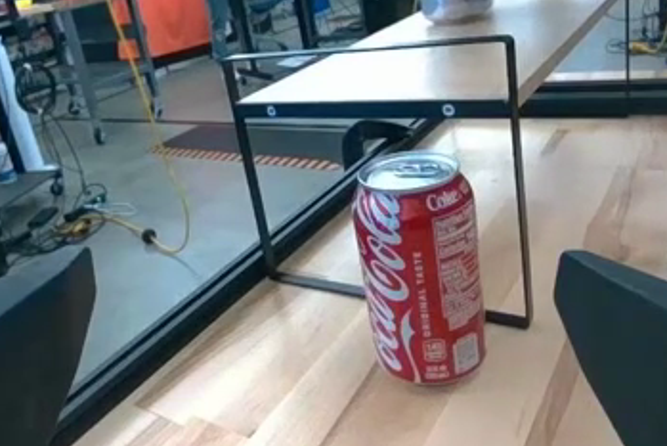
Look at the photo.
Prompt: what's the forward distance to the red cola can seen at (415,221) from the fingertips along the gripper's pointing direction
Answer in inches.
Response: 7.3

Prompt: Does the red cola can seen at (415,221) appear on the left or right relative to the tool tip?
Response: right

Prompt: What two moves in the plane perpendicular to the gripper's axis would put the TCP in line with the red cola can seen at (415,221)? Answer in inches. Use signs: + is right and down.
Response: 2.4, 3.0

